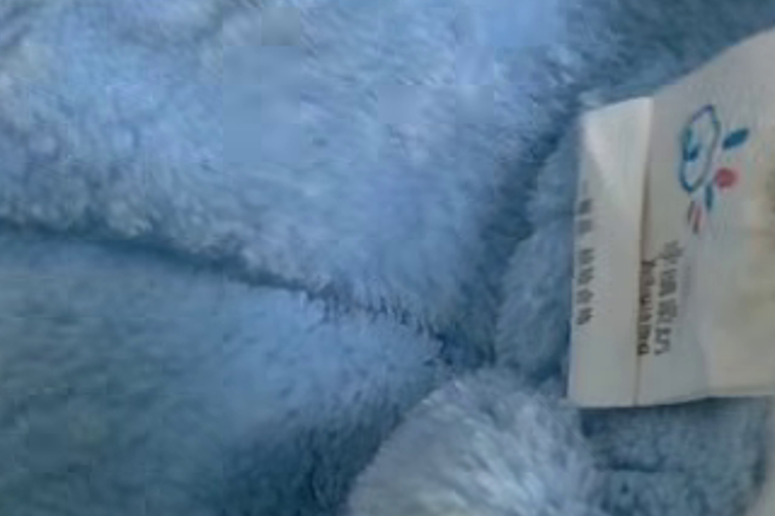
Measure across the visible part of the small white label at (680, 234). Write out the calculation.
Physical span ≈ 2.9 cm
Edge pixels: (642, 405), (723, 50)
Span in the image = √((723 - 642)² + (405 - 50)²) = 364 px
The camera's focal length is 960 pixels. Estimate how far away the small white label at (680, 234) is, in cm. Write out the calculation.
Depth = focal length · physical span / span in the image = 960 · 2.9 / 364 = 7.6 cm
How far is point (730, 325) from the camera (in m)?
0.068
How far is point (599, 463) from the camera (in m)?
0.075
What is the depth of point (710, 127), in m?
0.075
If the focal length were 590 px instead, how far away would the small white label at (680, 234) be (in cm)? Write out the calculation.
Depth = focal length · physical span / span in the image = 590 · 2.9 / 364 = 4.7 cm
